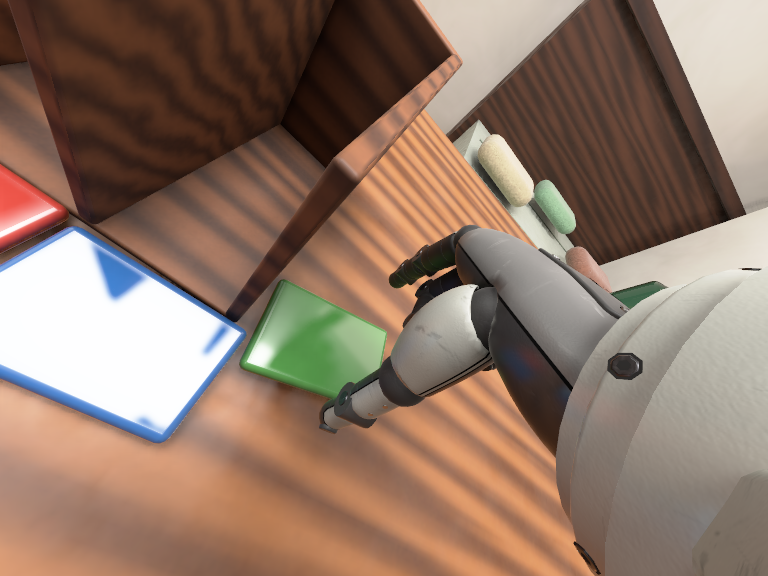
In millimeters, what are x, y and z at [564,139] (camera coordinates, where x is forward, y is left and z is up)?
(1586, -1044, 859)

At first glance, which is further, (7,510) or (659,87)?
(659,87)

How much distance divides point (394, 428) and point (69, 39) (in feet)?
0.737

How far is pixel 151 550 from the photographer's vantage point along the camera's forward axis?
109mm

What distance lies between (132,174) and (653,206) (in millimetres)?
2378

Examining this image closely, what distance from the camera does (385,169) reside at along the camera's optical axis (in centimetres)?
30.6

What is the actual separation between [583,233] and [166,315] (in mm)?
2370

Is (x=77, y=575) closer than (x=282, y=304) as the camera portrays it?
Yes

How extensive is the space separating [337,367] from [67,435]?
11.6 centimetres

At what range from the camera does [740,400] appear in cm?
2.6

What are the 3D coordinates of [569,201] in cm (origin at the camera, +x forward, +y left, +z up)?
(180.8, -122.3, 57.0)

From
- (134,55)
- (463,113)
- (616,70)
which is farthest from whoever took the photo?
(463,113)

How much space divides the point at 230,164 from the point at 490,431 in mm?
308

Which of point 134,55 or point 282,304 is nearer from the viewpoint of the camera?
point 134,55

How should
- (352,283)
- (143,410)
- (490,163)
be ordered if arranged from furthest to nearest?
(490,163) > (352,283) > (143,410)

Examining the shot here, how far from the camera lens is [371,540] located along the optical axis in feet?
0.526

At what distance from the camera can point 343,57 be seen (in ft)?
0.583

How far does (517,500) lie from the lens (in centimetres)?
24.8

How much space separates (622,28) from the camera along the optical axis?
1.233 metres

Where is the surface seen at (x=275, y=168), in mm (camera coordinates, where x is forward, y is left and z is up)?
(206, 82, 90)

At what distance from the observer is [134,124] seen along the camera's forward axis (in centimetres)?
10.5

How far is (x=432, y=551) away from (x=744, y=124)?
2.550 m

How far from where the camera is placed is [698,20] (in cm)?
130.4
